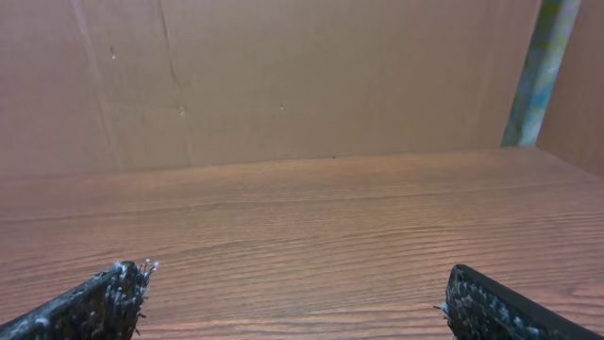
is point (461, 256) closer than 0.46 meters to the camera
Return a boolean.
true

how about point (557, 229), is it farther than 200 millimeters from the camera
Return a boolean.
true

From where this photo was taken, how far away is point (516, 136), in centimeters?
around 65.0 centimeters

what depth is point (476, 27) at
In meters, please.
around 0.555 meters

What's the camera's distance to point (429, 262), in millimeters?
around 354 millimeters

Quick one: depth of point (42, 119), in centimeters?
around 57.2 centimeters

